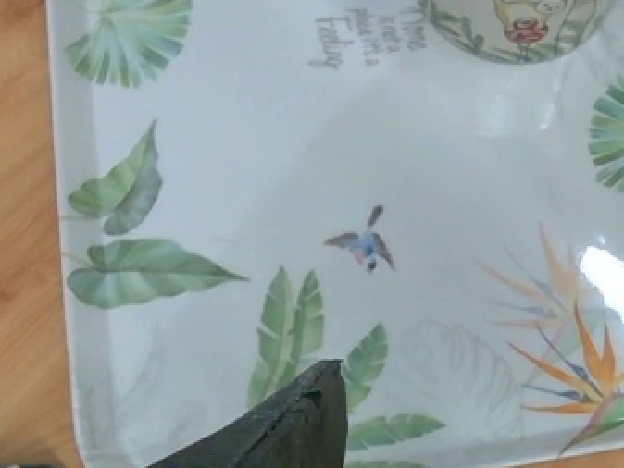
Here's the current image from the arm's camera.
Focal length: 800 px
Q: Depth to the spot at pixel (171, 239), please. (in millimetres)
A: It's about 392 mm away.
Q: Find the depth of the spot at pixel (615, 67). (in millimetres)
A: 378 mm.
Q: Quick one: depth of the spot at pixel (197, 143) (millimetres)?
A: Roughly 402 mm from the viewpoint.
